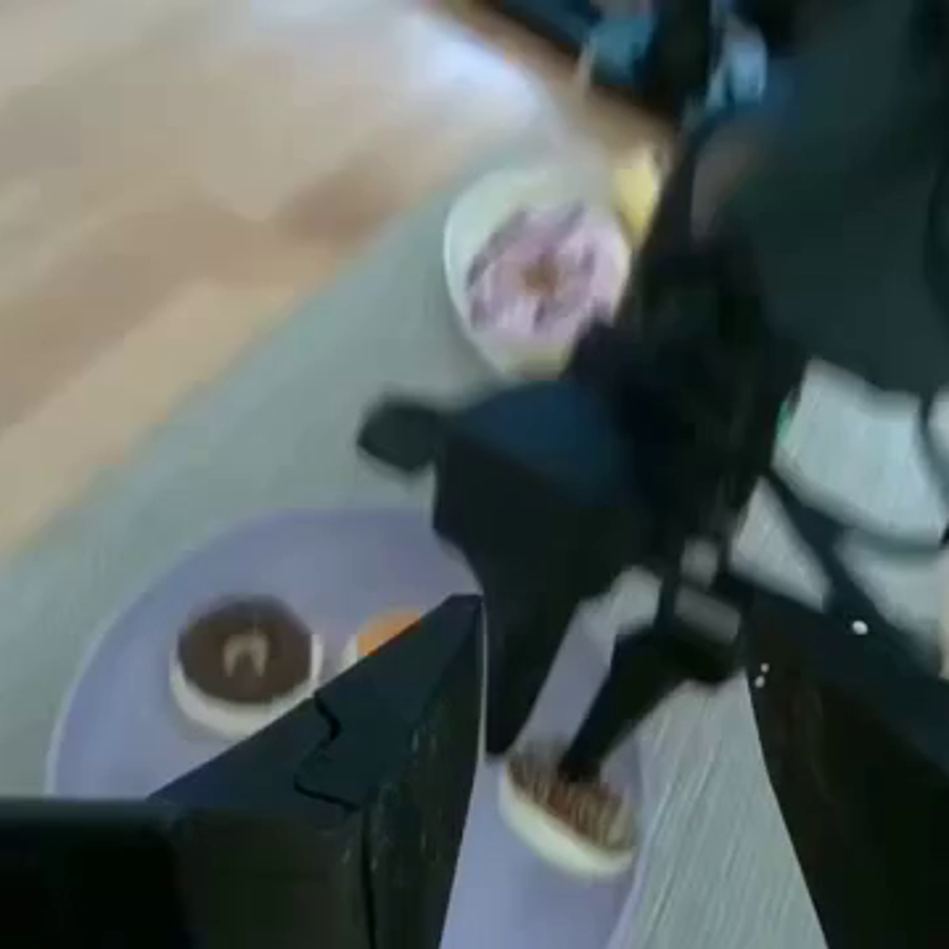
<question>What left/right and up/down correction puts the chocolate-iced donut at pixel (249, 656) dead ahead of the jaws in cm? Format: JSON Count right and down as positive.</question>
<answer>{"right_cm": -10.1, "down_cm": 10.0}</answer>
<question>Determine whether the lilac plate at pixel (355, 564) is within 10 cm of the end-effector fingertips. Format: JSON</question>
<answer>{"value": false}</answer>
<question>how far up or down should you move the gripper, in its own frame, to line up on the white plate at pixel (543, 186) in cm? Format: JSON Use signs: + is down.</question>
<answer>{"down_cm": -4.9}</answer>
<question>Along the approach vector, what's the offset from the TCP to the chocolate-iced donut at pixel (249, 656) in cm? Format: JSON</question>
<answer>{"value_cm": 15.8}</answer>
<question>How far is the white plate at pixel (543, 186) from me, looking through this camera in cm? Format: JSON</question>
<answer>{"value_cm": 50.9}</answer>
